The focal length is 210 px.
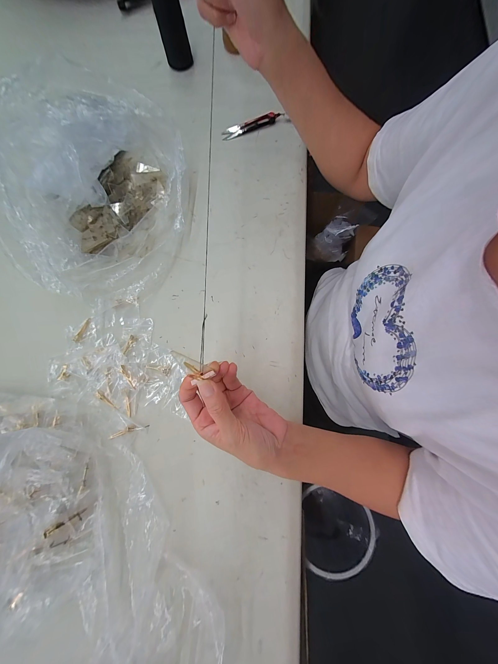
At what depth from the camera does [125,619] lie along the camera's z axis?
261 mm

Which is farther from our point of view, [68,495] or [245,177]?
[245,177]

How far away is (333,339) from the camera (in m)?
0.37

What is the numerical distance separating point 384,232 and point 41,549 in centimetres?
58.5

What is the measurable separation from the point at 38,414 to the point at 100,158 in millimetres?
418

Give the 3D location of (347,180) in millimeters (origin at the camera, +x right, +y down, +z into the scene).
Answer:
(166, -256, 353)

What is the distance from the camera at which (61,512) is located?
0.27 m

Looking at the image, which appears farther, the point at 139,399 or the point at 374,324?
the point at 139,399

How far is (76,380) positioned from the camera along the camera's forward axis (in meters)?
0.33

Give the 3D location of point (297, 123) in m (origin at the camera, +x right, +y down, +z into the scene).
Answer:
(0.072, -0.310, 0.311)

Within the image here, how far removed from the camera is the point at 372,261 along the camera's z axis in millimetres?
267

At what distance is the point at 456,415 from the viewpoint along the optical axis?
168 millimetres

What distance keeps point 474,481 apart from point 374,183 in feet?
1.21

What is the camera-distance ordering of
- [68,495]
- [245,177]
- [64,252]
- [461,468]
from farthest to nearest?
[245,177], [64,252], [68,495], [461,468]

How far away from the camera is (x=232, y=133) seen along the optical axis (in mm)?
404

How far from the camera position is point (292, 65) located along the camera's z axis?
10.27 inches

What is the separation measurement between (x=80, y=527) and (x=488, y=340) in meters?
0.49

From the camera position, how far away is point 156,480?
294 millimetres

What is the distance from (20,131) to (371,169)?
0.52 m

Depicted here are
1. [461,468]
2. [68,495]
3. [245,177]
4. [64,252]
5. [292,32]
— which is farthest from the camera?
[245,177]

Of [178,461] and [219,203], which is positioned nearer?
[178,461]

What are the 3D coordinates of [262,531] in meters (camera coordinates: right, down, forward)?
(0.018, 0.264, 0.276)

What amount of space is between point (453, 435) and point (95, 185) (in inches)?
21.73
